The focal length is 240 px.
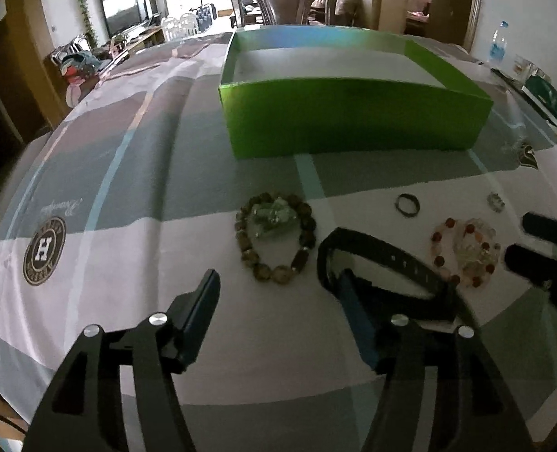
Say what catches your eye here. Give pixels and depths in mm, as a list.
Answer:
- open green cardboard box (352,120): 177 mm
- black strap watch (388,272): 147 mm
- smooth checked tablecloth (121,268): 152 mm

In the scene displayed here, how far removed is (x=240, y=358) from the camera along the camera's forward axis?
0.123 metres

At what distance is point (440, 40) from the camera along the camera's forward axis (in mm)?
1830

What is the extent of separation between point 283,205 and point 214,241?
5.4 centimetres

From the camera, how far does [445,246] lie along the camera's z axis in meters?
0.152

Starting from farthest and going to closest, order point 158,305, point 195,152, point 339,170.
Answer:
point 195,152 > point 339,170 > point 158,305

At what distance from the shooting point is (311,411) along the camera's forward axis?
0.340 feet

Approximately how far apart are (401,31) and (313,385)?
102.01 inches

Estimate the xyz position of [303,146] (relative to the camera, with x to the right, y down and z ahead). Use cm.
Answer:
(2.1, -6.8, 19.9)

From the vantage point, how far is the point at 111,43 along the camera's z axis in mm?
1966

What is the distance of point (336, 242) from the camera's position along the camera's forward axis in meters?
0.148

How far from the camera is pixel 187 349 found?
6.8 cm

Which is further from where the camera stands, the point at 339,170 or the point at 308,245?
the point at 339,170

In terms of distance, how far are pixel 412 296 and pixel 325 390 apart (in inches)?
3.13

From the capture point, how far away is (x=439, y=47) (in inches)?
19.34

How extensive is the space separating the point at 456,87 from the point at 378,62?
12.6 centimetres

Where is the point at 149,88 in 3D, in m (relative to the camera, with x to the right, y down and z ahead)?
(-0.225, -0.234, 0.323)

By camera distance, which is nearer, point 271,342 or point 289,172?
point 271,342
